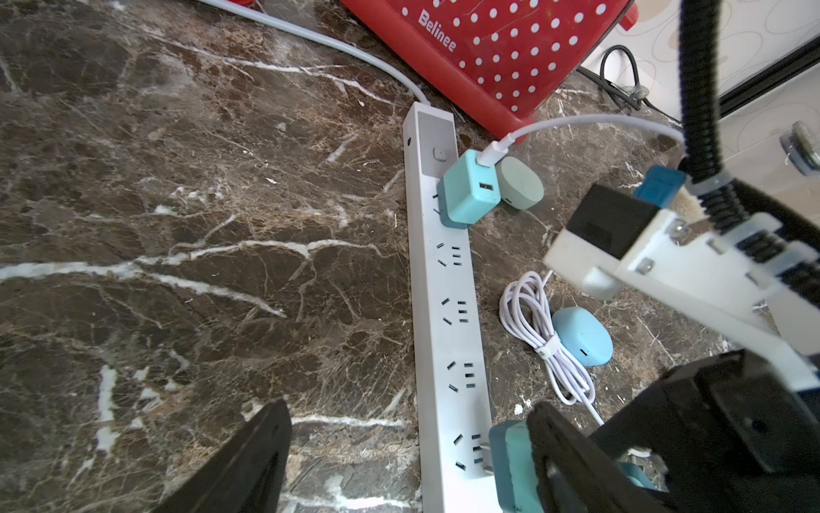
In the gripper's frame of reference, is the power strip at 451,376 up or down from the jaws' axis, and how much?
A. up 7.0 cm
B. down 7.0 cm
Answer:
B. down 7.0 cm
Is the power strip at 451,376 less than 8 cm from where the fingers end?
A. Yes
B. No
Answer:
B. No
